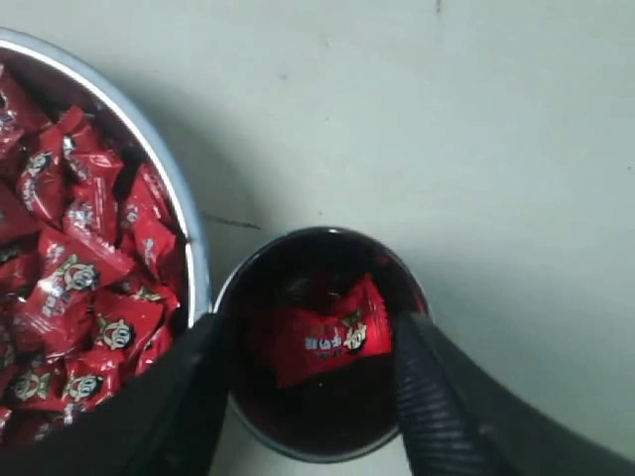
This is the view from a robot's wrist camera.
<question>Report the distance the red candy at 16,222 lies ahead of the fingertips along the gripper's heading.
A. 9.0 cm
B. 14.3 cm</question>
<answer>A</answer>
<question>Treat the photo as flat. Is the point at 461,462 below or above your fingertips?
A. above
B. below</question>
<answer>B</answer>
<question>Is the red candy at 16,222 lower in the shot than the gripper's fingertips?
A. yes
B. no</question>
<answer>B</answer>
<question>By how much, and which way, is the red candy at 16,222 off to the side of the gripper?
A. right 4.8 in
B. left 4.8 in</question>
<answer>B</answer>
